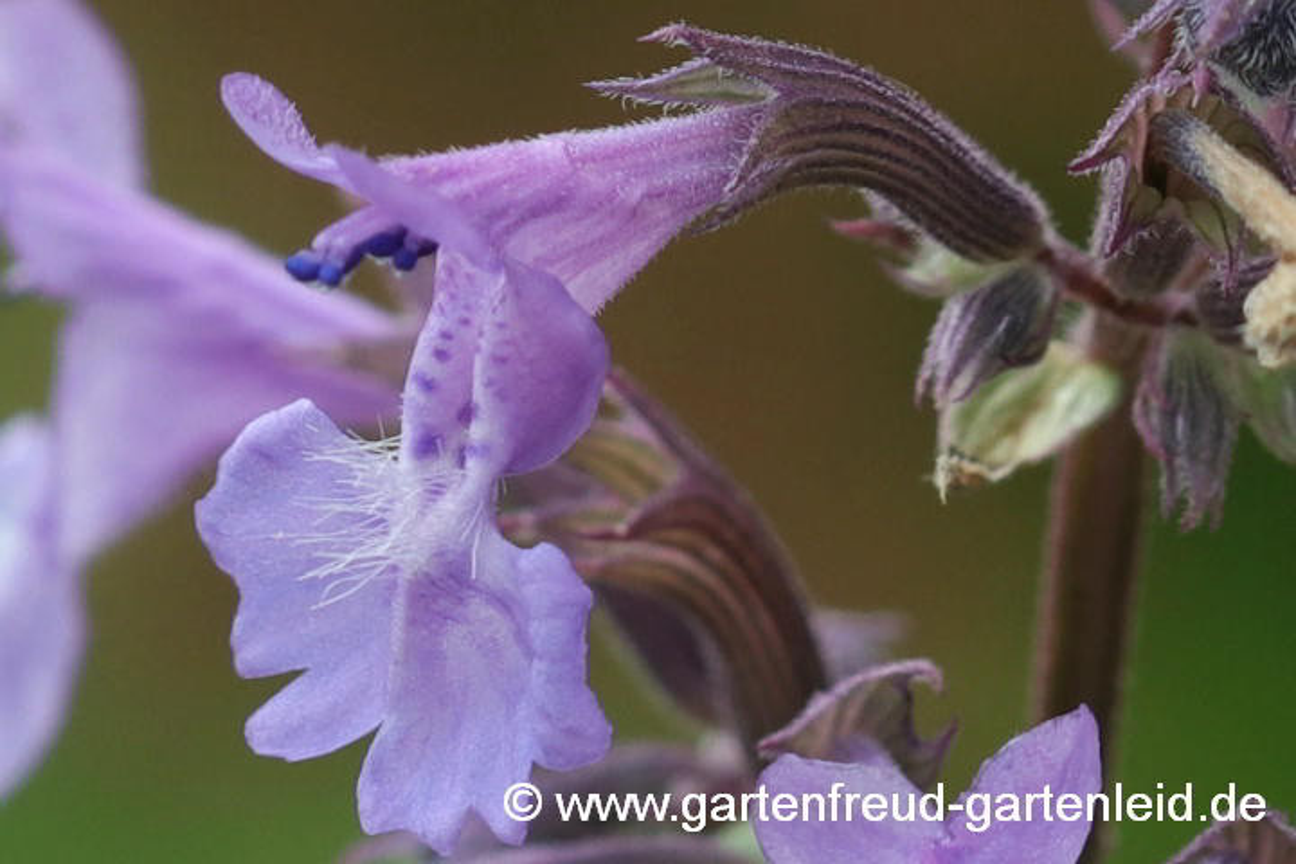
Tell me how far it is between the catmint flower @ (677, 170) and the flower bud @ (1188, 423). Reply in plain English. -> The segment joining the catmint flower @ (677, 170) and the flower bud @ (1188, 423) has a length of 1.2 centimeters.
